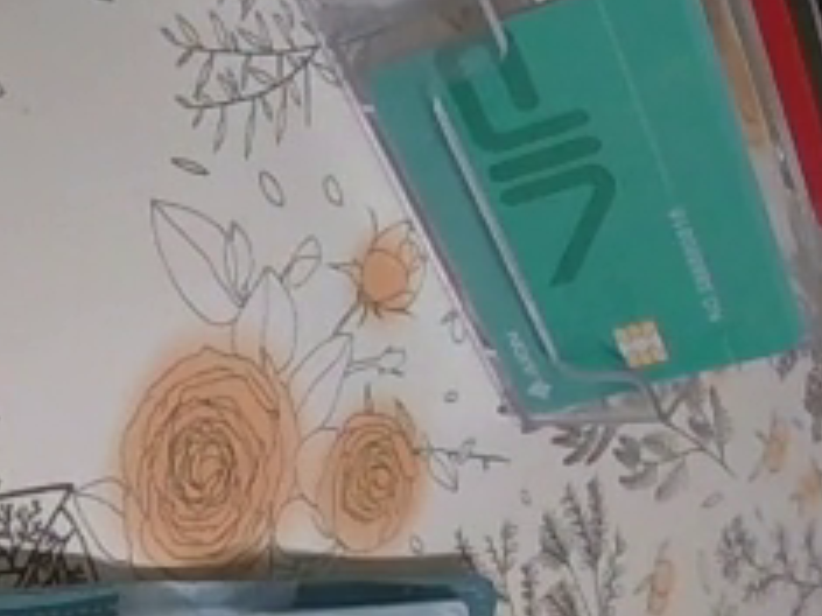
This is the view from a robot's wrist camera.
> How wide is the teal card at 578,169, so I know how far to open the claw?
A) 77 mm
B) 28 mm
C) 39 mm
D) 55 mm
D) 55 mm
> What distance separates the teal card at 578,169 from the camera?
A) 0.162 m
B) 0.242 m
B) 0.242 m
